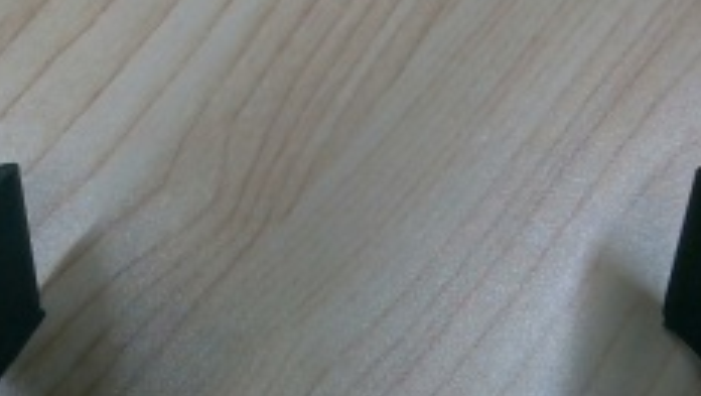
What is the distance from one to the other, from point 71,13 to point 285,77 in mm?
41

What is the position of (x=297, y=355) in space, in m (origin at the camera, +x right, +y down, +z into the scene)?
(-0.008, 0.022, 0.093)

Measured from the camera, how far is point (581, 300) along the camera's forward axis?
0.100 metres

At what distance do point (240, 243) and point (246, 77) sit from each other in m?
0.030

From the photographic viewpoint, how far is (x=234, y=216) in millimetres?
100

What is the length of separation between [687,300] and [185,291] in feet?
0.227

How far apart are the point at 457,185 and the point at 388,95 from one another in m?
0.019

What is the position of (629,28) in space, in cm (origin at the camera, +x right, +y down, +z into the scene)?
(4.9, -3.0, 12.0)

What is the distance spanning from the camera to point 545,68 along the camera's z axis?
0.379 ft

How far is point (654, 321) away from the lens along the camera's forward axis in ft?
0.326

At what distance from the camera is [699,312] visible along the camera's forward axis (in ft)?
0.280

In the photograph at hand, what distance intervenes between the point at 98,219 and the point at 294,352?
0.036m

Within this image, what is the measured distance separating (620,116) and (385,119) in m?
0.039

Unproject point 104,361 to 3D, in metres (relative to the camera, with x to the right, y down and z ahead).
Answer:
(-0.035, 0.023, 0.090)

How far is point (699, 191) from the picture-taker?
0.272 feet

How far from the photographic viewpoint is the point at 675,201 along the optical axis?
0.107 m

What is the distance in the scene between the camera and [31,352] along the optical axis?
0.090 meters

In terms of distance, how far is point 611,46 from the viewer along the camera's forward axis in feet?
0.389
